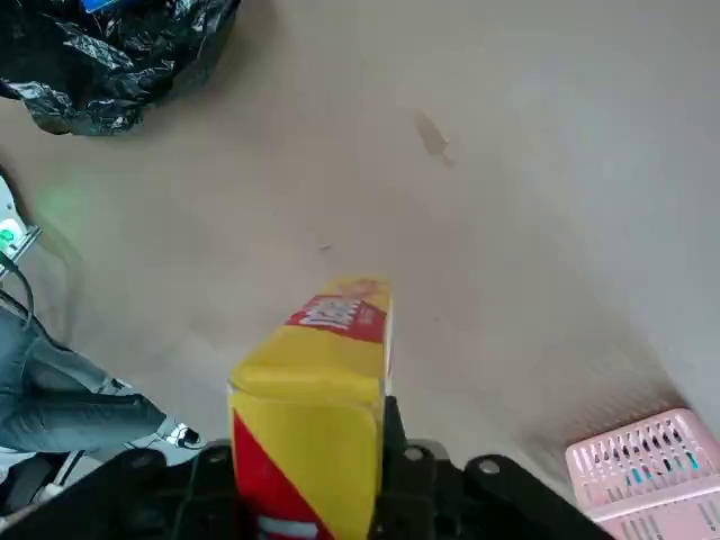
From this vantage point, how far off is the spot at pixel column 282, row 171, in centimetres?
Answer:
Depth: 54.4 centimetres.
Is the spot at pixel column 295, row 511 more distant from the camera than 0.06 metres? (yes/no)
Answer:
yes
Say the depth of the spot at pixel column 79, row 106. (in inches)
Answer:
It's 17.4 inches away.
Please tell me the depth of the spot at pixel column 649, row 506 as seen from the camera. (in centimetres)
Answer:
Roughly 64.0 centimetres.
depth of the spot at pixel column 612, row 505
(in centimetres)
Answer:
Its depth is about 66.8 centimetres.
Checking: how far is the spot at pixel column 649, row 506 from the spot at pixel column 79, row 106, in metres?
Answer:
Somewhere around 0.903 metres.
